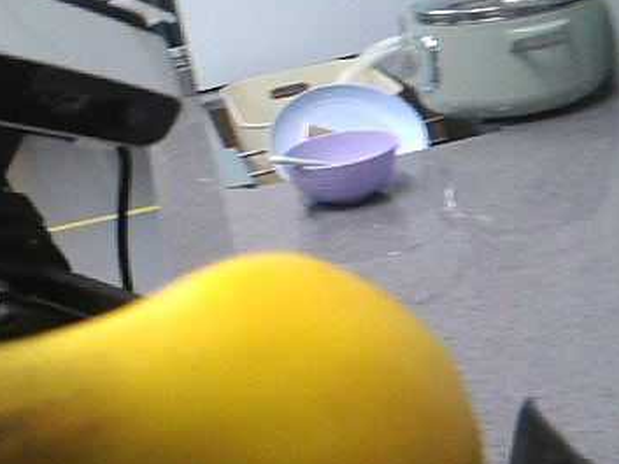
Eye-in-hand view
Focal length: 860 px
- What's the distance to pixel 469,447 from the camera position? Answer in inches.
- Pixel 469,447 sits about 3.3 inches away.
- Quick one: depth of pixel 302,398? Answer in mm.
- 71 millimetres or so.
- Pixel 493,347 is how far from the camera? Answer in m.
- Close to 0.610 metres.
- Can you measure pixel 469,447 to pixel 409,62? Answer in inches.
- It's about 44.7 inches.
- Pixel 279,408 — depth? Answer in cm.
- Around 7.0 centimetres.
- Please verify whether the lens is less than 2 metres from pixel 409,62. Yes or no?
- Yes.
